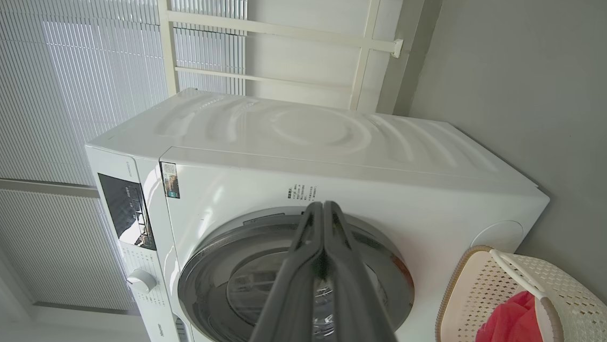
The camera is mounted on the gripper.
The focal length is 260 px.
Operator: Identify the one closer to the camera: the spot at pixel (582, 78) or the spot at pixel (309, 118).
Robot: the spot at pixel (582, 78)
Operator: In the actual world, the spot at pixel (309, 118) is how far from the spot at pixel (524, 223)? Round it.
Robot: approximately 21 in
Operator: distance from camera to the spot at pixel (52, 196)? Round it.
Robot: approximately 68 in
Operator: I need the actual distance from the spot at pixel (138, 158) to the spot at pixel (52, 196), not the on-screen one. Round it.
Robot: approximately 76 in
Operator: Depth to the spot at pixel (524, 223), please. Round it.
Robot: approximately 18 in
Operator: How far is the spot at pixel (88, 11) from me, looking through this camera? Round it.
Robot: approximately 53 in
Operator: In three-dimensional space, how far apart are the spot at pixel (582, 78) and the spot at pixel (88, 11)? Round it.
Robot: approximately 75 in
